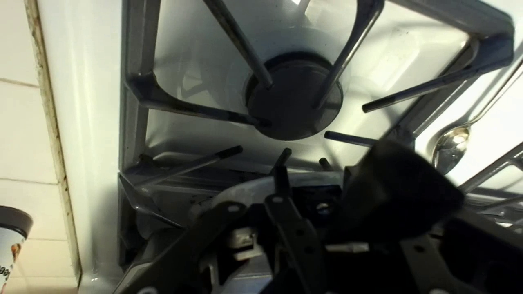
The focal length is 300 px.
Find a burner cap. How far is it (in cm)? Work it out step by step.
Position in the image: (280, 104)
Edge pixels: (275, 57), (311, 135)
Apparent size = √((311 - 275)² + (135 - 57)²) = 86 px
Physical size ≈ 7.2 cm
Depth = focal length × physical size / apparent size = 300 × 7.2 / 86 = 25.1 cm
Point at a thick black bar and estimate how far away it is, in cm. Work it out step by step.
Position in the image: (220, 155)
Edge pixels: (134, 185), (242, 148)
Apparent size = √((242 - 134)² + (185 - 148)²) = 114 px
Physical size ≈ 10.4 cm
Depth = focal length × physical size / apparent size = 300 × 10.4 / 114 = 27.4 cm
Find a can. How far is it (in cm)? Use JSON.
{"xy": [15, 219], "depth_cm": 29.2}
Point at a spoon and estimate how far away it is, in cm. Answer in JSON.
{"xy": [451, 145], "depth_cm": 29.7}
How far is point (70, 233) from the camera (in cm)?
34.4
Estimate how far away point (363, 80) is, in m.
0.263
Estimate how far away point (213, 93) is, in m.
0.248
